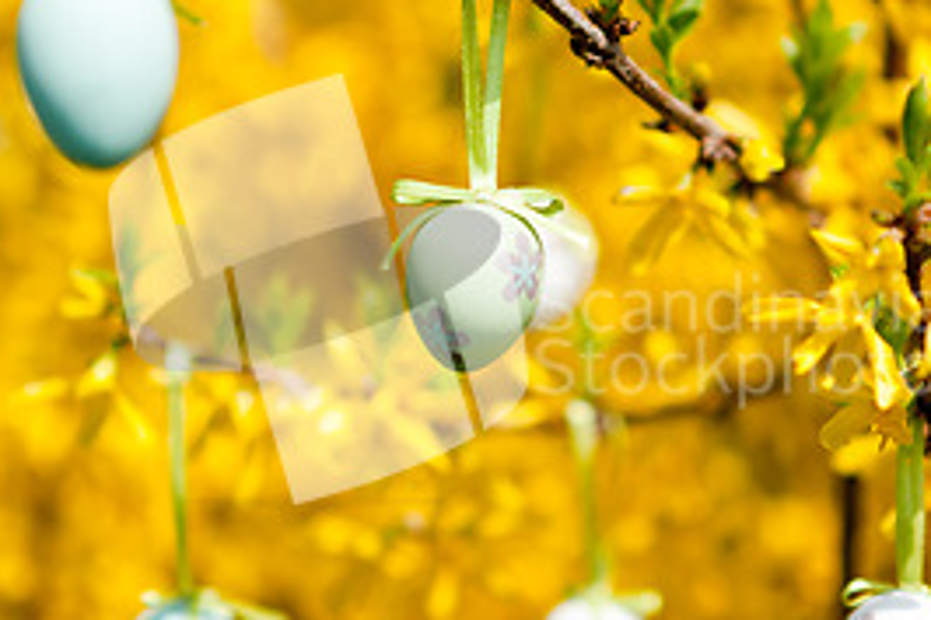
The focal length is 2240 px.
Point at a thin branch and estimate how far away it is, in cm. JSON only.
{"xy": [565, 15], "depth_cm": 60.3}
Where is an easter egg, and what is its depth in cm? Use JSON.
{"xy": [99, 54], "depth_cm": 55.2}
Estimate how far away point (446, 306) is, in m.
0.587
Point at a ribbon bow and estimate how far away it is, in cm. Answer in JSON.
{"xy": [470, 194], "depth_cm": 57.6}
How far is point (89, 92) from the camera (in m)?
0.555
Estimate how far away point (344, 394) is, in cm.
88.7
